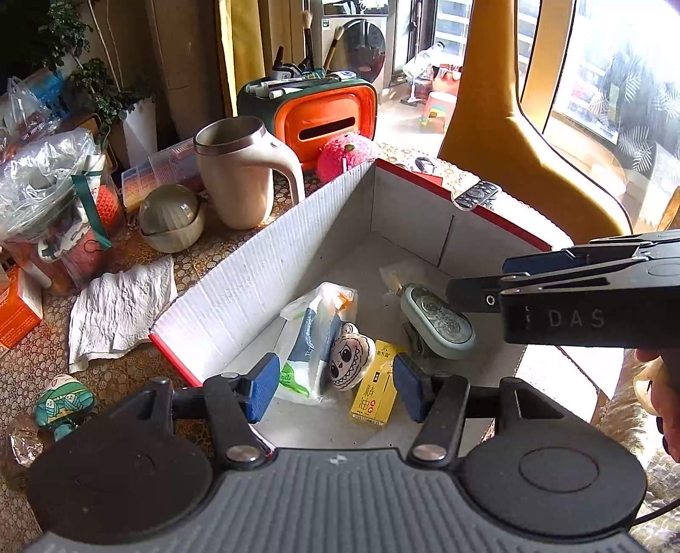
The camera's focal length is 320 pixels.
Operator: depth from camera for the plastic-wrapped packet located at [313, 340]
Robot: 25.0 cm
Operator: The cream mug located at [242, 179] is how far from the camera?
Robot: 34.2 cm
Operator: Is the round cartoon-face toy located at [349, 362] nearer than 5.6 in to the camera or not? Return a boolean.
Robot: False
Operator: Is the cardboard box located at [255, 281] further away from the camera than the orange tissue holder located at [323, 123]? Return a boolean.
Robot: False
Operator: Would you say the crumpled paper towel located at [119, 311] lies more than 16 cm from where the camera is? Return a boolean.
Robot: True
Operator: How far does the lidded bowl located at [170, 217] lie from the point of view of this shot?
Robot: 33.2 cm
